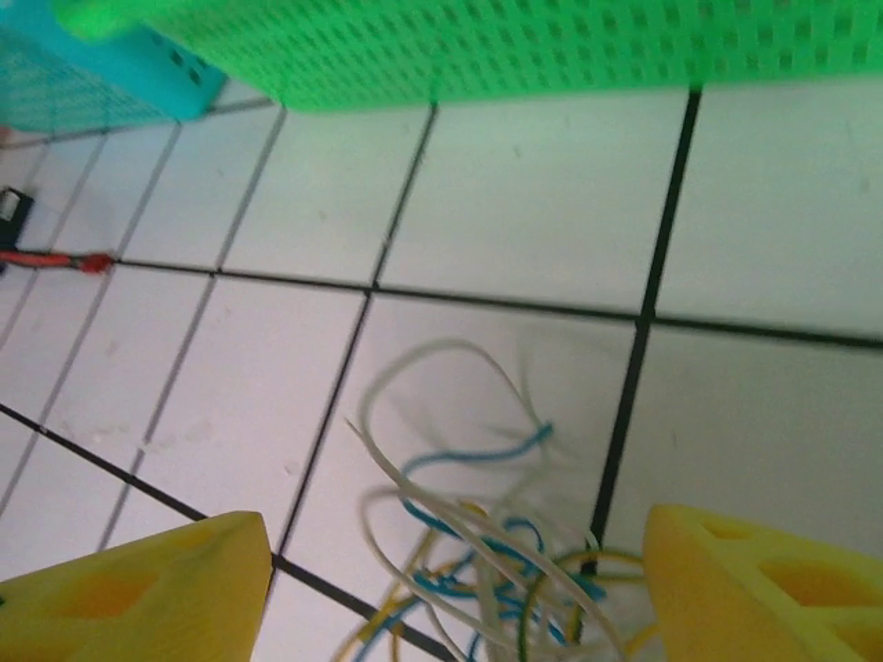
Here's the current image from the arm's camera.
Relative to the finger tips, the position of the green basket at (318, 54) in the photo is higher.
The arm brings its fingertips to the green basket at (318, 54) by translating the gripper 0.05 meters left, 0.08 meters up and 0.16 meters forward.
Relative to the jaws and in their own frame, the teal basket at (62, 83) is 0.21 meters left, 0.06 meters up and 0.26 meters forward.
